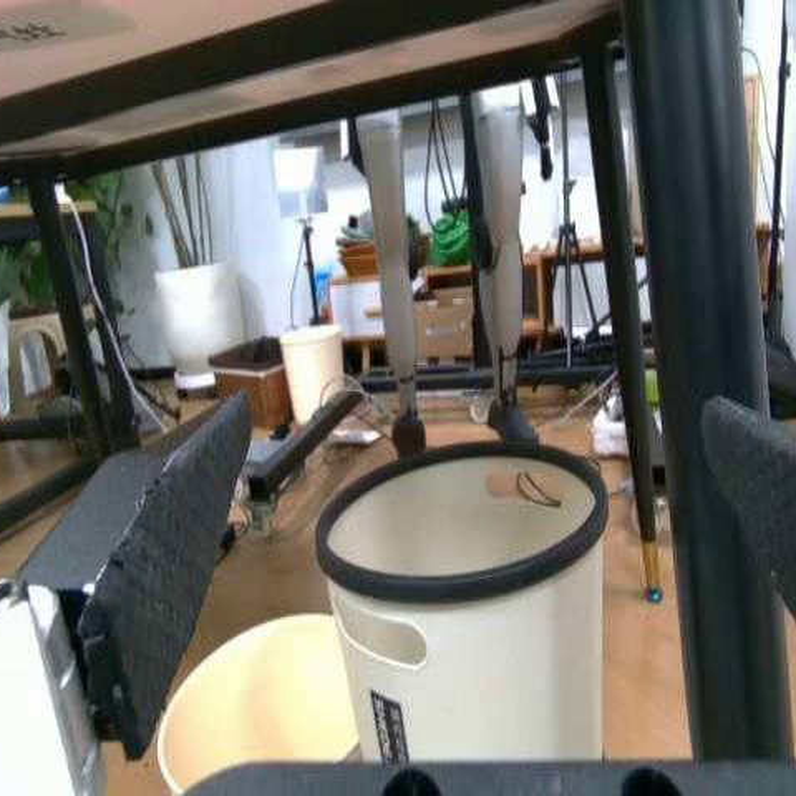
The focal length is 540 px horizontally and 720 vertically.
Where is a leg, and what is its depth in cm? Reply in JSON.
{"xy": [685, 70], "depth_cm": 22.0}
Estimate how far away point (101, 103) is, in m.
0.66
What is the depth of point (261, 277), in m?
2.90
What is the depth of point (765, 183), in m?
1.91
